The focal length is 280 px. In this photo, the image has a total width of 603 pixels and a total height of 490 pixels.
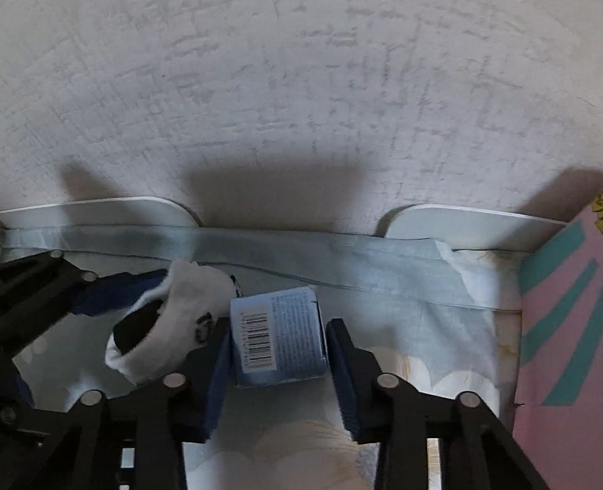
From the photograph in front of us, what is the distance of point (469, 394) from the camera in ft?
0.223

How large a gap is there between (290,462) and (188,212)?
0.547ft

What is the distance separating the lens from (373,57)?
0.269 ft

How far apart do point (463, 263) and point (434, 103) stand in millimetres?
91

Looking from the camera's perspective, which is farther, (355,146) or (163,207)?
(163,207)

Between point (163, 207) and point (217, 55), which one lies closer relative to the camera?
point (217, 55)

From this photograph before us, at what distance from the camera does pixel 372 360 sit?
89 mm

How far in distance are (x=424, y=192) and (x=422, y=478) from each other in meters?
0.134

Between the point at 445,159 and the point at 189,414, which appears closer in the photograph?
the point at 189,414

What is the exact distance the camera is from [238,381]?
10.0cm

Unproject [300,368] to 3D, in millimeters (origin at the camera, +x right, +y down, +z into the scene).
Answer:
(0, 47, 101)

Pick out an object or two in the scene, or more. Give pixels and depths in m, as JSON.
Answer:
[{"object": "smooth floral cloth", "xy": [416, 346], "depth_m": 0.131}, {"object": "small blue carton", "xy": [277, 337], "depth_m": 0.106}]

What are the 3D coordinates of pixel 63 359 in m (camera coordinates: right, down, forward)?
(-0.171, 0.082, 0.139)

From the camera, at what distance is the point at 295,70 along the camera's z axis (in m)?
0.091

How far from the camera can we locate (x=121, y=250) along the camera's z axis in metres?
0.169

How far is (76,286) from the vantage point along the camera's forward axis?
102mm

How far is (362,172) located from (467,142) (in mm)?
56

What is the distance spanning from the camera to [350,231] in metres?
0.181
